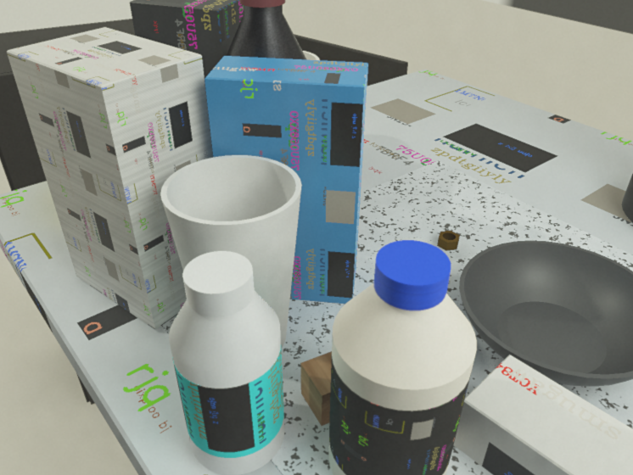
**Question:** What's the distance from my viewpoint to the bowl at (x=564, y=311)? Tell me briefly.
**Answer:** Looks like 38.7cm.

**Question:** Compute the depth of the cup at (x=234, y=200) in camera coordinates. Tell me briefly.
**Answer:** Maybe 34.9cm.

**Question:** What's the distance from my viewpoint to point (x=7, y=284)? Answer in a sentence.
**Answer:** Its depth is about 184.7cm.

